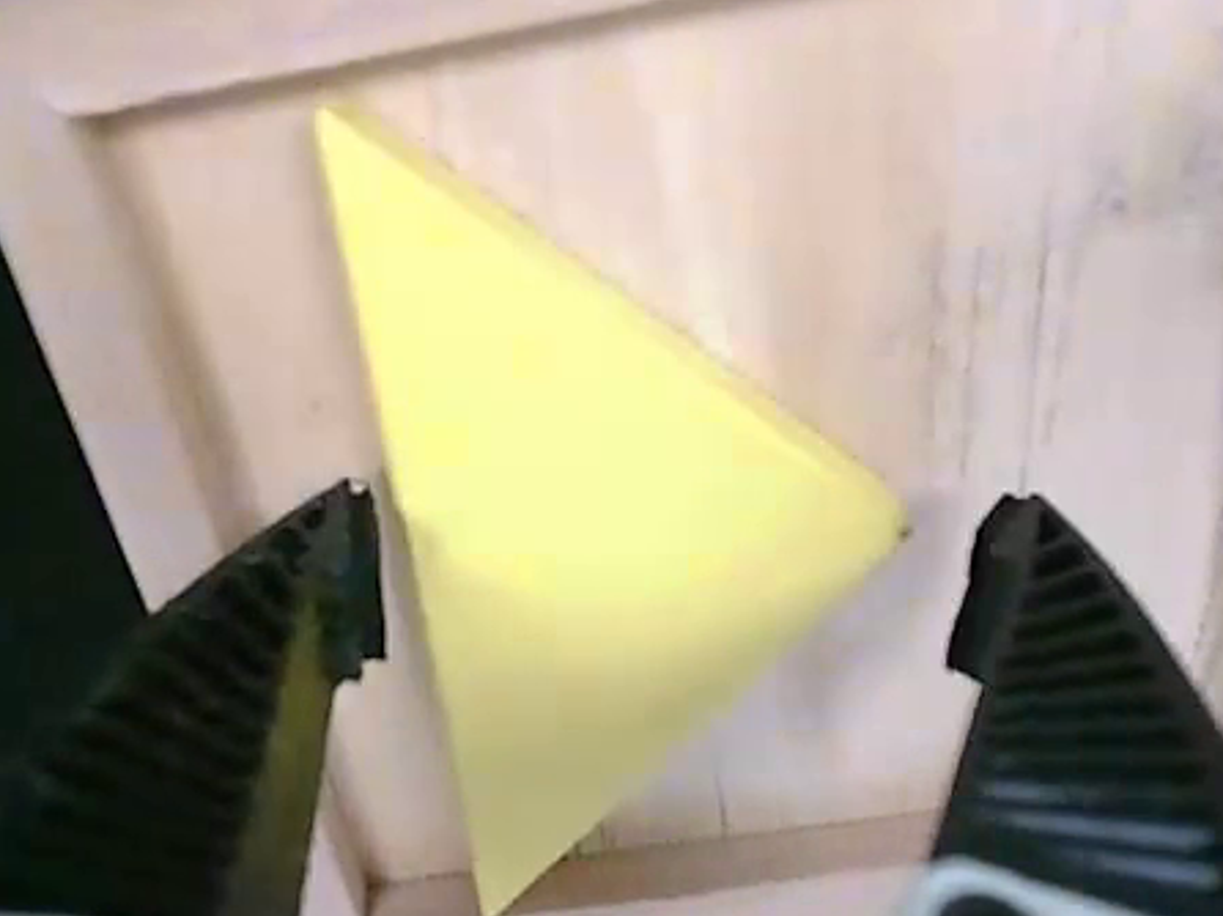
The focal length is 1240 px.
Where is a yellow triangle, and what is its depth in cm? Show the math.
Location: (568, 492)
Edges: (395, 516), (808, 425)
Span in pixels = sqrt((808 - 395)**2 + (516 - 425)**2) = 423 px
Actual span ~ 4.7 cm
Distance from the camera = focal length * actual span / span in pixels = 1240 * 4.7 / 423 = 13.8 cm
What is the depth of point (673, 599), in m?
0.144
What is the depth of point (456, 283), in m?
0.127
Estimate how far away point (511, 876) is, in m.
0.163
